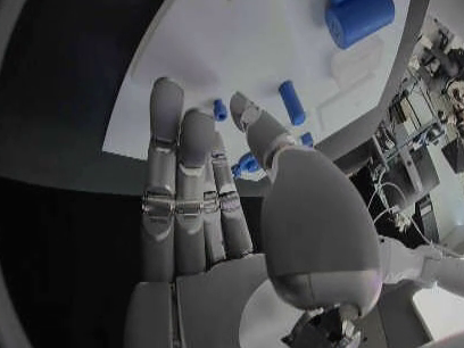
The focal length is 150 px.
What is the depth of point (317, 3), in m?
0.096
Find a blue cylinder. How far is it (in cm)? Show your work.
Position in the image: (297, 114)
Edge pixels: (283, 82), (300, 124)
Span in pixels = √((300 - 283)² + (124 - 82)²) = 45 px
True span ≈ 4.3 cm
Distance from the camera = focal length × true span / span in pixels = 150 × 4.3 / 45 = 14.3 cm
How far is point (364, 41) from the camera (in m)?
0.133
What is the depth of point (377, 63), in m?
0.172
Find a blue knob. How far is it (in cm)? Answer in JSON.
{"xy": [218, 110], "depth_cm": 14.0}
